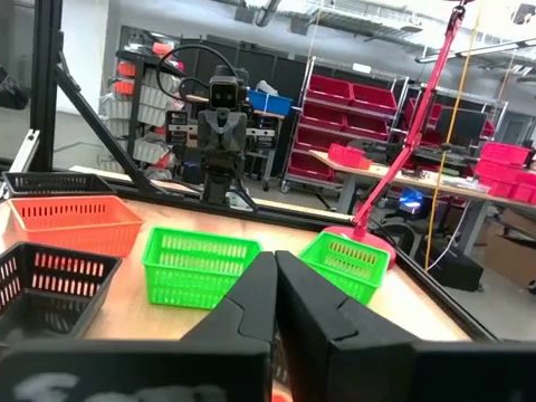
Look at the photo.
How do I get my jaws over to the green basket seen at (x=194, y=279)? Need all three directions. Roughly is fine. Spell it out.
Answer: Left: six centimetres; down: seventeen centimetres; forward: twenty-five centimetres.
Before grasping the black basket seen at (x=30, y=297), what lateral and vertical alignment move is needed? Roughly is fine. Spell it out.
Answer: Left: twenty-two centimetres; down: seventeen centimetres.
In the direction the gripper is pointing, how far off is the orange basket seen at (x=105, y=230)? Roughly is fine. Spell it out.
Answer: Thirty-two centimetres.
